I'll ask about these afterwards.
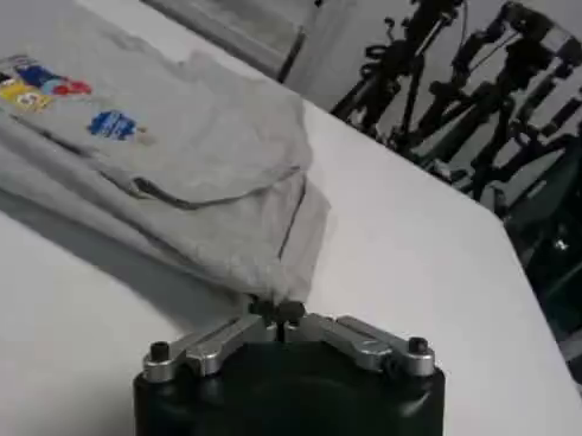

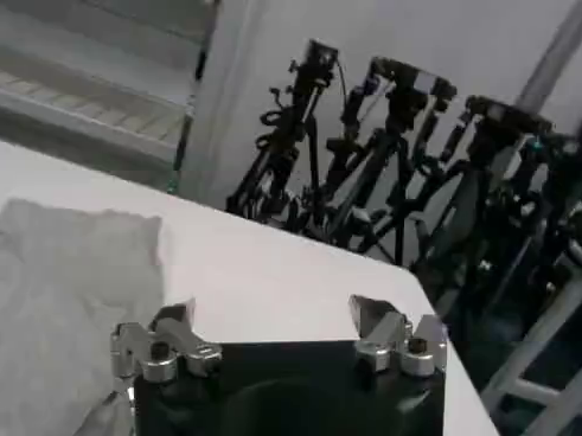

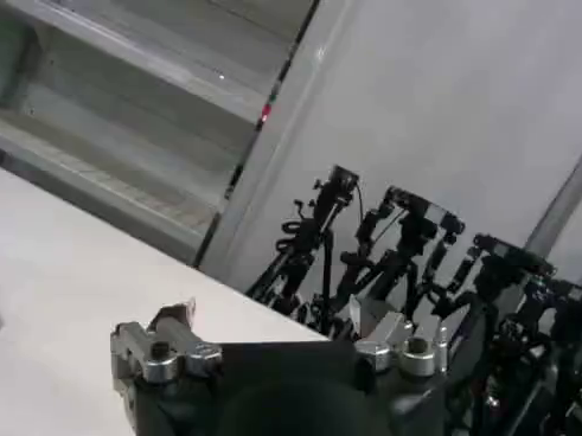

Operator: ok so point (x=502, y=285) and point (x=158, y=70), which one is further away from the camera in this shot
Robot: Point (x=502, y=285)
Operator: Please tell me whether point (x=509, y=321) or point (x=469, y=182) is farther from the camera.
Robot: Point (x=469, y=182)
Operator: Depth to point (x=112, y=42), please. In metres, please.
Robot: 0.949m
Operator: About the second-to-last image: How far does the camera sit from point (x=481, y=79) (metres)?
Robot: 1.461m
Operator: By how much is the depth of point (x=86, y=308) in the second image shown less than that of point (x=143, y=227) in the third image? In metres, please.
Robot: 1.035m
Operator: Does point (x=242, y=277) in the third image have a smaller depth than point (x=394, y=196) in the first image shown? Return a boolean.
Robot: False
